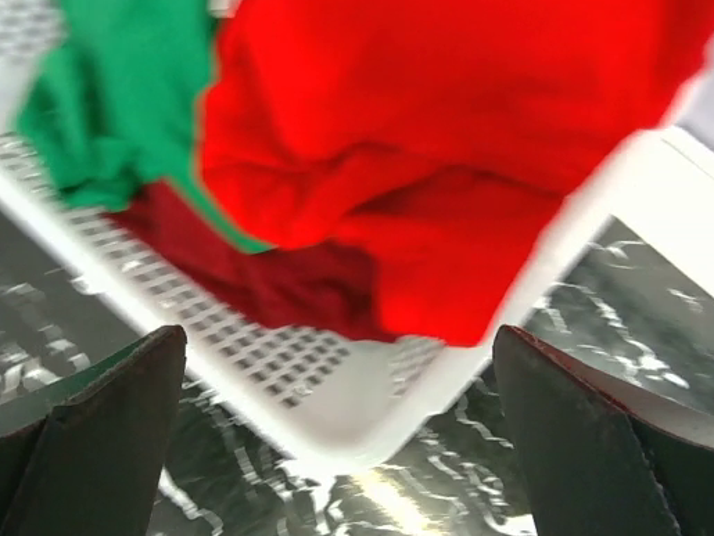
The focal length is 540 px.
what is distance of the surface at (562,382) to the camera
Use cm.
Close to 10.5cm.
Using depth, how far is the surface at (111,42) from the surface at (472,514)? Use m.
About 0.346m, straight-line.
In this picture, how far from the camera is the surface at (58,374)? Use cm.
41.9cm, roughly.
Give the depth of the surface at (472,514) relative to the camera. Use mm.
It's about 347mm away.
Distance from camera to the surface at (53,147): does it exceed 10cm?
Yes.
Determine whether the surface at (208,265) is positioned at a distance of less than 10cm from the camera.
No.
